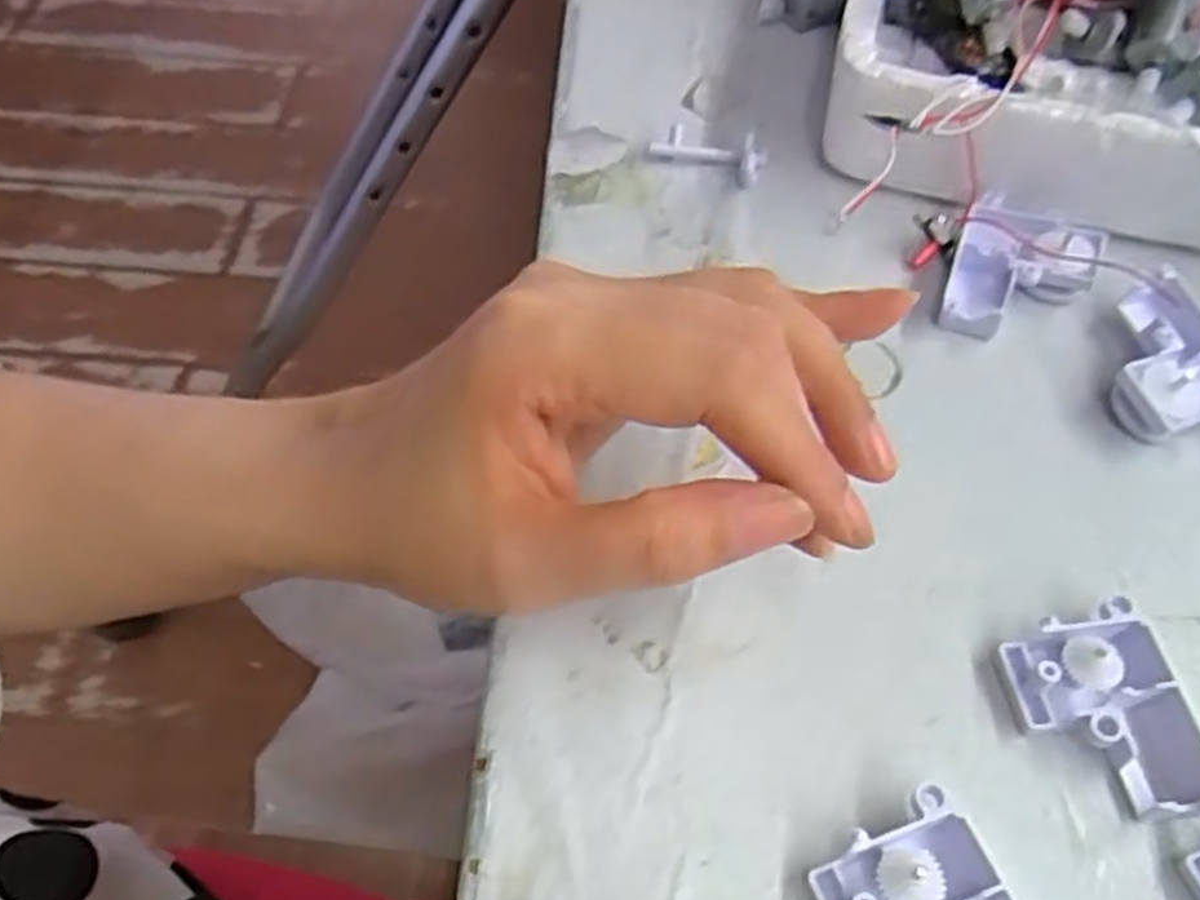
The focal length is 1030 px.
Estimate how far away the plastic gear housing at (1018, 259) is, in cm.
31.0
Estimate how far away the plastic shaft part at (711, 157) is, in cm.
33.8
